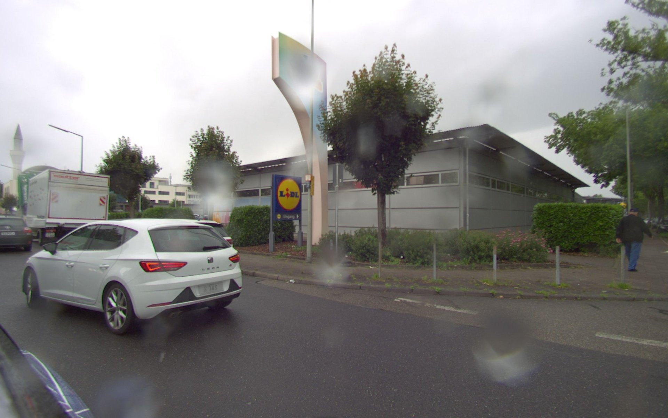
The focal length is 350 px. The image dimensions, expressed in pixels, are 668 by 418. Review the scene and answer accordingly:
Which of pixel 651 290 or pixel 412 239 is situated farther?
pixel 412 239

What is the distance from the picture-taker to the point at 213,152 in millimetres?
19721

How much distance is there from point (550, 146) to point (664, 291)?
962 inches

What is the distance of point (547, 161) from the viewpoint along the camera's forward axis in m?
22.5

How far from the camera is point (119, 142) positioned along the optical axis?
27.1 metres

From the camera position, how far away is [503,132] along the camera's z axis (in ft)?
49.3

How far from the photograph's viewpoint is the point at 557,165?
24660mm

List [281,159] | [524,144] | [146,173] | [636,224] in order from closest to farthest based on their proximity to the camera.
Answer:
[636,224], [524,144], [281,159], [146,173]

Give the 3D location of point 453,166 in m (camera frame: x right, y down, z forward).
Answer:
(5.72, -1.85, 15.98)

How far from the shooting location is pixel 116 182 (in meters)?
27.0

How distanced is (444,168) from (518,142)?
4194mm

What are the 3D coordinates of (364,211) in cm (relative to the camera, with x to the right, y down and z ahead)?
(200, 23, 1932)

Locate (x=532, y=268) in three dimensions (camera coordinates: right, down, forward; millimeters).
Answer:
(5446, 1574, 9299)

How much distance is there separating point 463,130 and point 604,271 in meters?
7.53

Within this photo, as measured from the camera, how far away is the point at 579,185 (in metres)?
37.4

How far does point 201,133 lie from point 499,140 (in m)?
15.8

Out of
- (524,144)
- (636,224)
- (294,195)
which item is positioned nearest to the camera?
(636,224)

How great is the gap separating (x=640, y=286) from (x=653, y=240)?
9.77ft

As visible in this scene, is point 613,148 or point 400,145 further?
point 613,148

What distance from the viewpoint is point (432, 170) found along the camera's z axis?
54.5ft

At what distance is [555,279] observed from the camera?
7784mm

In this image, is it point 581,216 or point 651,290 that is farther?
point 581,216

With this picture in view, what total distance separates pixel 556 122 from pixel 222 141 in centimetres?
2665
